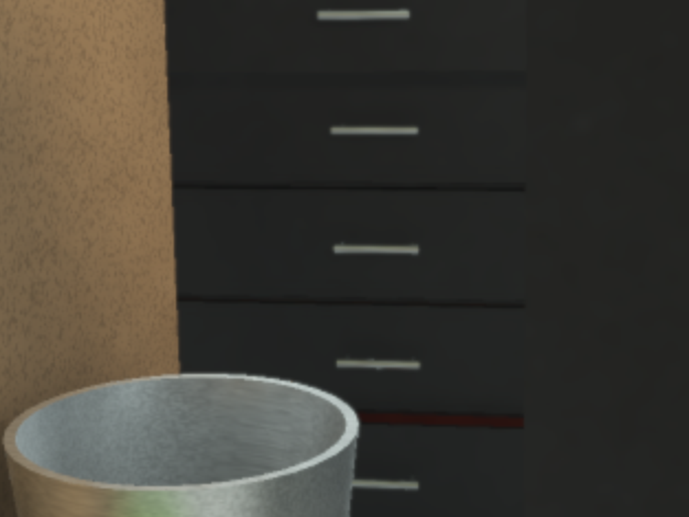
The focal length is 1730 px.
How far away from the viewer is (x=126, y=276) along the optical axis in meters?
0.559

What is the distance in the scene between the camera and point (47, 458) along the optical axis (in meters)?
0.456

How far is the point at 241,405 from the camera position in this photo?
0.478 m

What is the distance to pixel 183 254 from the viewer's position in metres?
2.524

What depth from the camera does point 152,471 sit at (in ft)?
1.575

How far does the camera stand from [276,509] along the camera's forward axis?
40.5 centimetres

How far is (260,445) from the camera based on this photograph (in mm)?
477

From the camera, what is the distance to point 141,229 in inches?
22.51

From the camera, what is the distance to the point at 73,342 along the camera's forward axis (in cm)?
51.6
